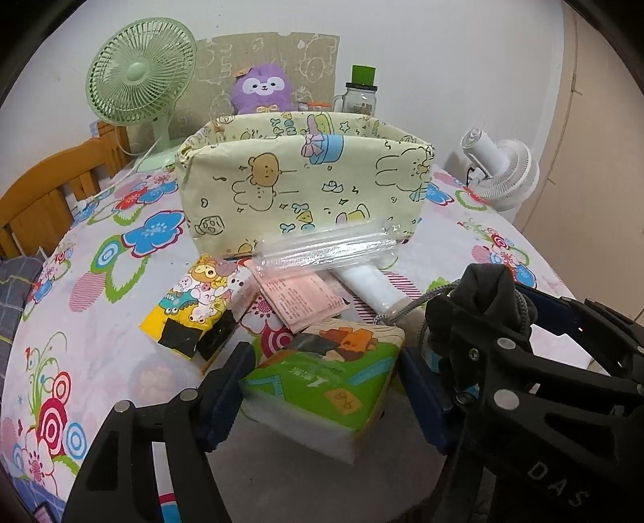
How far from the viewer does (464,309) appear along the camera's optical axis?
88 mm

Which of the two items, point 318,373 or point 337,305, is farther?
point 337,305

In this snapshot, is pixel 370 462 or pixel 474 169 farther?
pixel 474 169

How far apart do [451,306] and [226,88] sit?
0.656 meters

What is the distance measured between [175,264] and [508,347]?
233 millimetres

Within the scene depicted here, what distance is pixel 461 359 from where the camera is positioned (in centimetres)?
8.2

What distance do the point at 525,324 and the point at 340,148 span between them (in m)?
0.148

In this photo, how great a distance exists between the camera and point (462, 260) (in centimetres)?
22.3

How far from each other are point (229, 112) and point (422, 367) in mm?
663

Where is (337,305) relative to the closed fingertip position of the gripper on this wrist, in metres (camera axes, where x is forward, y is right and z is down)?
(0.021, 0.008, -0.020)

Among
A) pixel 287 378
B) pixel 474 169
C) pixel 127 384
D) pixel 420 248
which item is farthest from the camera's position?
pixel 474 169

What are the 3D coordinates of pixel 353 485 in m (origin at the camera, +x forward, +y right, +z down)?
(0.094, 0.015, 0.105)

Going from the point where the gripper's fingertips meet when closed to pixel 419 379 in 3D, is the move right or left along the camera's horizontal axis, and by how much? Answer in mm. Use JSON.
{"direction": "right", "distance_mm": 36}

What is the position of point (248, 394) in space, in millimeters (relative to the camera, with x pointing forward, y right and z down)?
(91, -31, 47)

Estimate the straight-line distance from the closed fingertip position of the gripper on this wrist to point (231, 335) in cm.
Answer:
6.5

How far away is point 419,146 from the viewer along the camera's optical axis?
0.160m

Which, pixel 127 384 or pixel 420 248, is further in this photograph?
pixel 420 248

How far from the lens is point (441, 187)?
1.159ft

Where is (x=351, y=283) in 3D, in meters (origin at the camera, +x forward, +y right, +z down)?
(0.177, 0.019, 0.002)

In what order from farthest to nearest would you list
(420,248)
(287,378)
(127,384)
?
(420,248) > (127,384) > (287,378)

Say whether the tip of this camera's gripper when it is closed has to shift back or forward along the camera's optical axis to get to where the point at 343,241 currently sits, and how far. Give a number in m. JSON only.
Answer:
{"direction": "forward", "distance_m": 0.049}

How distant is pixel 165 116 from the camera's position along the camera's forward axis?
344mm

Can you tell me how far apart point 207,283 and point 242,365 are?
76mm

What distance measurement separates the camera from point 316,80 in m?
0.477

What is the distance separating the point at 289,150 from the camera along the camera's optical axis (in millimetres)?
139

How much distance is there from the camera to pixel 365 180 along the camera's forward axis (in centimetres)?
17.0

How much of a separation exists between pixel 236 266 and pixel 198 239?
0.047 meters
